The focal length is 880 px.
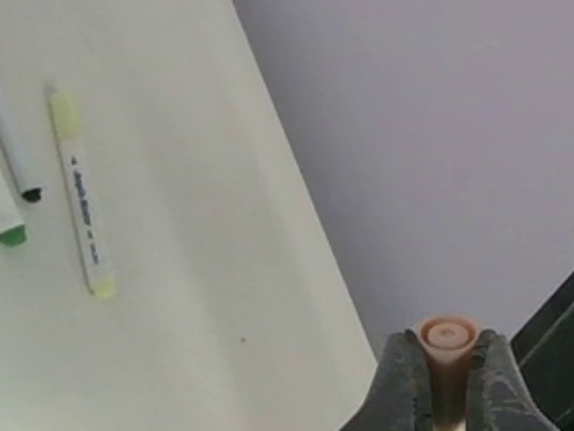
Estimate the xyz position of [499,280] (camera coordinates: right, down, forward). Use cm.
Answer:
(17.9, 5.5, 72.1)

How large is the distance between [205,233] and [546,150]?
0.290 meters

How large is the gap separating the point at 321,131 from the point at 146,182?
25.9cm

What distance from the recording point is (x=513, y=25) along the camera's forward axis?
710mm

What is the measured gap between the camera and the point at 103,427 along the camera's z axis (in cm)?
45.3

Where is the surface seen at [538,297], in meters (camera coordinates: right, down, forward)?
(0.208, 0.068, 0.705)

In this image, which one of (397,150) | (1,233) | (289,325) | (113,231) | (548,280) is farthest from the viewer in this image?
(397,150)

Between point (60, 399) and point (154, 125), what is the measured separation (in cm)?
21.8

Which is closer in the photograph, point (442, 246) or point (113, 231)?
point (113, 231)

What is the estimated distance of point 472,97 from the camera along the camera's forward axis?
2.390 feet

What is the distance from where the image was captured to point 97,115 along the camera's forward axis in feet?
1.832

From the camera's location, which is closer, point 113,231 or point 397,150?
point 113,231

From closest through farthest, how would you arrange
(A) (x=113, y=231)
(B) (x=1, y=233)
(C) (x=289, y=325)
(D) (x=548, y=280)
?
(B) (x=1, y=233) → (A) (x=113, y=231) → (C) (x=289, y=325) → (D) (x=548, y=280)

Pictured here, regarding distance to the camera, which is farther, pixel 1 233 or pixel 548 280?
pixel 548 280

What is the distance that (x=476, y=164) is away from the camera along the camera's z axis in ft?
2.386

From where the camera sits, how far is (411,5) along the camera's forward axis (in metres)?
0.752

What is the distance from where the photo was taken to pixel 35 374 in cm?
43.5

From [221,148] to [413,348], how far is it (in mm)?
536

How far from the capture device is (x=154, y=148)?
1.939 ft

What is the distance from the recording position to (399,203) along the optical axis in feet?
2.498

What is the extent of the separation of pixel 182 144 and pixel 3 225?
18.7 cm

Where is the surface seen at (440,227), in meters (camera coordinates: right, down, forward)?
(0.132, 0.010, 0.744)

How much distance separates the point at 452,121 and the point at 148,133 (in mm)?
270
